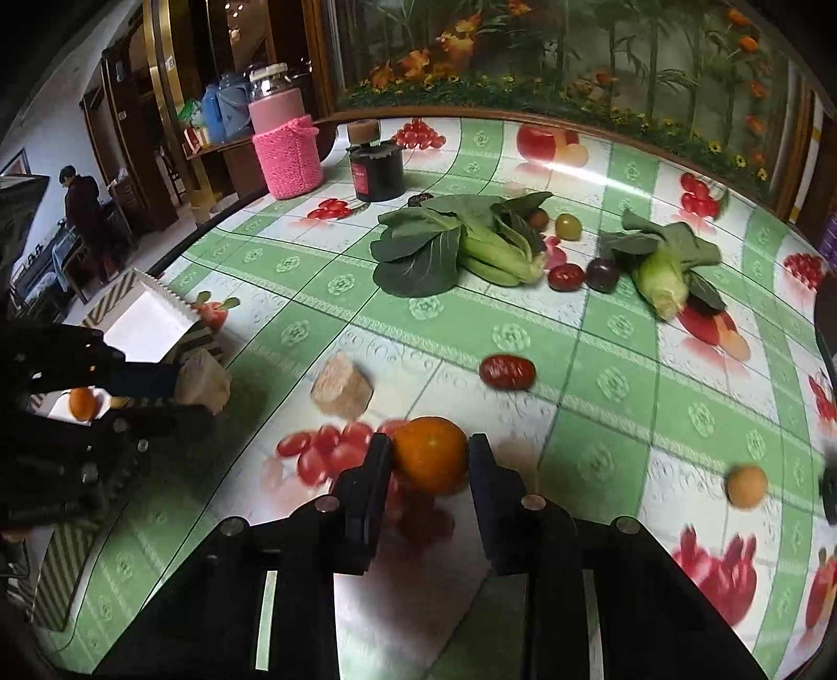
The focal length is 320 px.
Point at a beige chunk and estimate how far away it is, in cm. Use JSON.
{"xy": [341, 393], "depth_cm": 14.7}
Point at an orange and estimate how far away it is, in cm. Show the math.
Pixel: (431, 449)
Opposite edges: (430, 416), (430, 493)
Span in the image = 493 - 416 = 77 px
Actual span ≈ 2.9 cm
Distance = focal length * actual span / span in the image = 320 * 2.9 / 77 = 12.1 cm
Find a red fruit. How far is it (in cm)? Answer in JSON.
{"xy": [294, 442], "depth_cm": 15.3}
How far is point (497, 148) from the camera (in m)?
0.339
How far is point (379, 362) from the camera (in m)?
0.182
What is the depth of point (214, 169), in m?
1.391
